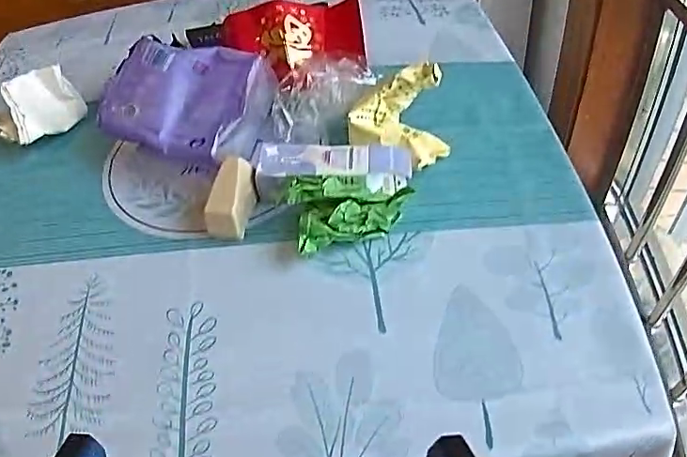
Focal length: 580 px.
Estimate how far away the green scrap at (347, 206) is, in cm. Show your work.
True size ≈ 8.3 cm
Edge pixels: (299, 217), (410, 192)
Apparent size = √((410 − 299)² + (217 − 192)²) = 114 px
Depth = focal length × true size / apparent size = 580 × 8.3 / 114 = 42.2 cm
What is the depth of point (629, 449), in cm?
32.0
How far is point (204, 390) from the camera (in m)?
0.378
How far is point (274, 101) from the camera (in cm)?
47.4
